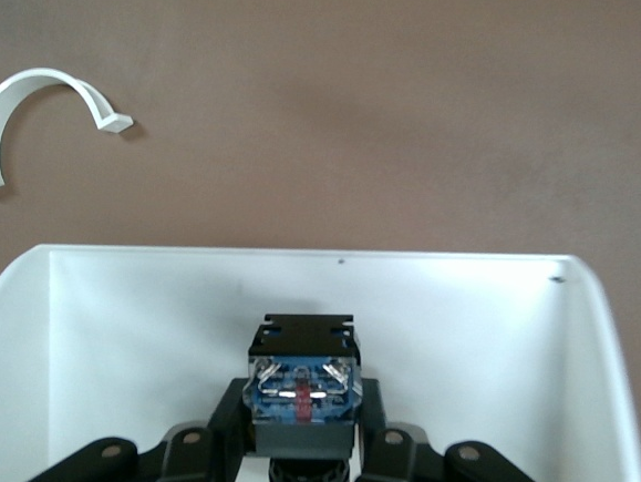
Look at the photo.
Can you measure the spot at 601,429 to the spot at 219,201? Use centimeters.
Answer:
35.6 cm or so.
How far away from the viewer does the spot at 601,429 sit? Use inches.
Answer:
I'd say 6.1 in.
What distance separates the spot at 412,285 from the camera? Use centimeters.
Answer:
18.6 cm or so.
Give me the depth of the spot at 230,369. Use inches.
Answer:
Roughly 7.4 in.
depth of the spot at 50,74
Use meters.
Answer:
The spot at 50,74 sits about 0.441 m away.
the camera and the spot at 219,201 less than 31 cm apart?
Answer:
No.
